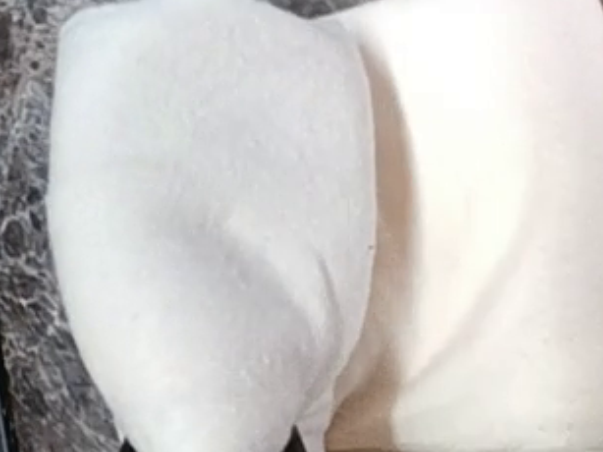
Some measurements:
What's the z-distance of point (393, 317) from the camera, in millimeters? 104 millimeters
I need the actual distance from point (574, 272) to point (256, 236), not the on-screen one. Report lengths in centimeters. 5.6 centimeters
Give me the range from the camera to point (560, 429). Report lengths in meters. 0.099 meters
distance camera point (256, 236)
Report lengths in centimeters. 7.8 centimeters
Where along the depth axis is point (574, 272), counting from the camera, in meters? 0.103 meters
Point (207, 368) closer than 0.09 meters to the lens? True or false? true
